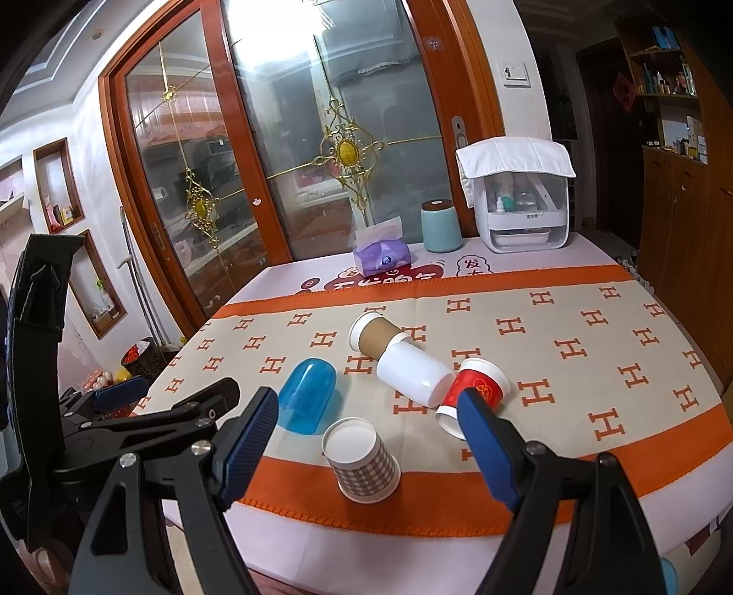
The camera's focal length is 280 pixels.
**Camera-to-blue plastic cup @ (306, 391) range? In mm, please. Leave out the unit.**
349

**will need to grip the blue plastic cup @ (306, 391), how wide is it
In mm, please. Leave out the unit.**
64

**Quick one: depth of the red paper cup @ (479, 375)? In mm, please. Leave out the unit.**
289

